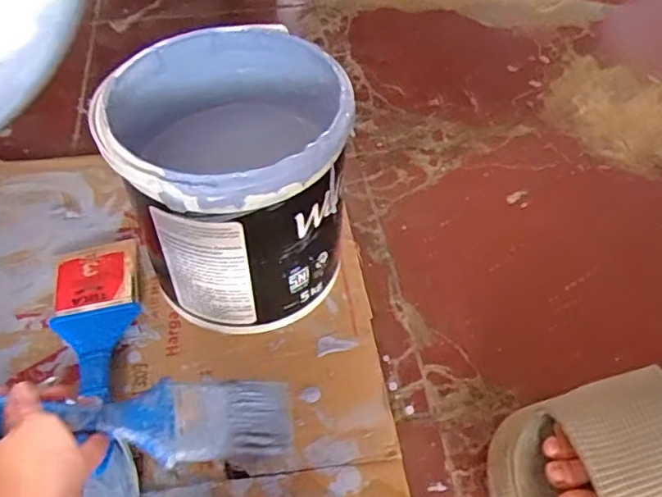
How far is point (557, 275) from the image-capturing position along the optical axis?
1.822 feet

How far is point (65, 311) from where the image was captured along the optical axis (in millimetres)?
489

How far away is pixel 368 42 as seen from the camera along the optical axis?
0.79 m

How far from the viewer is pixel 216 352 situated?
1.620ft

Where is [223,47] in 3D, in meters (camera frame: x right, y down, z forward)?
(-0.088, -0.165, 0.479)

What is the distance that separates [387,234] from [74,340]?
30.4cm

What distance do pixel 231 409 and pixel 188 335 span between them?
6.01 inches

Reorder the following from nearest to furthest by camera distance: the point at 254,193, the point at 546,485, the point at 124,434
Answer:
the point at 124,434, the point at 254,193, the point at 546,485

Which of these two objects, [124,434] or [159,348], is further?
[159,348]

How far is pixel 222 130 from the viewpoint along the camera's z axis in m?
0.52

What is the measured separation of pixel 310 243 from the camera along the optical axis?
44.9cm

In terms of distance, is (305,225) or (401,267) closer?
(305,225)

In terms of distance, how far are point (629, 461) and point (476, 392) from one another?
0.12 metres

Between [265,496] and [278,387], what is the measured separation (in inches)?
3.58

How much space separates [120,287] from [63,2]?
0.28m

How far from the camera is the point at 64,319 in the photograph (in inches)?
18.97

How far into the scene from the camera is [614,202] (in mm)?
618

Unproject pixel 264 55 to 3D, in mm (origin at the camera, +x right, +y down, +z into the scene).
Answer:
(-56, -161, 488)

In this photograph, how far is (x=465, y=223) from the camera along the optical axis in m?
0.60

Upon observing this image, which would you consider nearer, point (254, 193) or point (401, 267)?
point (254, 193)

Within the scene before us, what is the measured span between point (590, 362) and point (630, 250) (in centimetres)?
13.6

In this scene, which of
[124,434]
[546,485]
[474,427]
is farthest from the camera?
[474,427]

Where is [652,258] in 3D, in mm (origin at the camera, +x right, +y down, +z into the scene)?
(305, 10, 570)
